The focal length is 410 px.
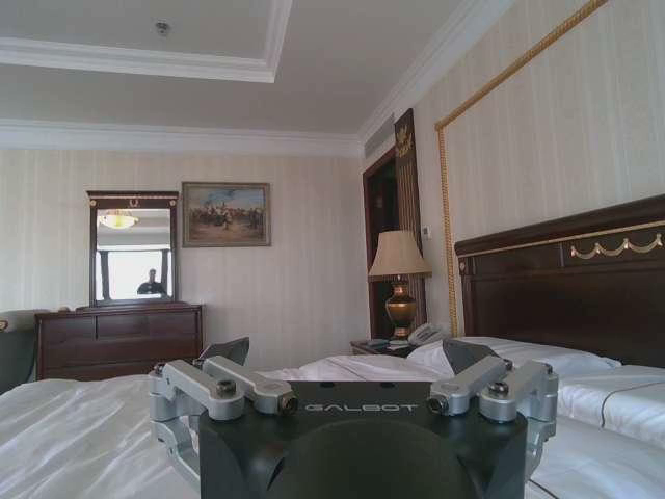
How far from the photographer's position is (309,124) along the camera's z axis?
381.5cm

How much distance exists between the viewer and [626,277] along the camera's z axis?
4.499ft

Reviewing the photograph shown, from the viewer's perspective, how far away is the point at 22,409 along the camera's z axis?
1.265 metres

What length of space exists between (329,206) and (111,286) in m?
2.087

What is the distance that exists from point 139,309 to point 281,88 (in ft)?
6.585

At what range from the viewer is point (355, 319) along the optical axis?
3.973 metres

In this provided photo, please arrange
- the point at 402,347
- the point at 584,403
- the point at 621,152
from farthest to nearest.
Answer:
the point at 402,347 → the point at 621,152 → the point at 584,403

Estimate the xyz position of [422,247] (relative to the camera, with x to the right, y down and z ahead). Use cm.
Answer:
(67.1, -3.1, 291.0)

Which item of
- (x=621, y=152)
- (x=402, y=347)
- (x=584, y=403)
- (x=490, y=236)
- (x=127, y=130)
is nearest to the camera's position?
(x=584, y=403)

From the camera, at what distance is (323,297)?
3922 mm

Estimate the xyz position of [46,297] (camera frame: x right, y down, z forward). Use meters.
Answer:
(-2.338, 0.378, 3.340)

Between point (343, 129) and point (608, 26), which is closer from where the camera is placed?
point (608, 26)

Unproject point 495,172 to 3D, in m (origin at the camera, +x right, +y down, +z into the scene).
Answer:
(0.862, -0.415, 2.099)

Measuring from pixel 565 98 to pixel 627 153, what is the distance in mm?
387

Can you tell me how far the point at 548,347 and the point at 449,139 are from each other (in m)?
1.434

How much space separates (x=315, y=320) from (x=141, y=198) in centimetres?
191.2

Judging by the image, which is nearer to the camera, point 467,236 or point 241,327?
point 467,236

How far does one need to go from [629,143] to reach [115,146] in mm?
3713

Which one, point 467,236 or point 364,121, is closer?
point 467,236

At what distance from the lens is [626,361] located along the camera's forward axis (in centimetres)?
138.2

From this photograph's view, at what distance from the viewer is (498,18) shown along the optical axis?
2056mm

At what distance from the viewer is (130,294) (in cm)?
347.4

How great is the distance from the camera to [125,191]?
11.504 feet
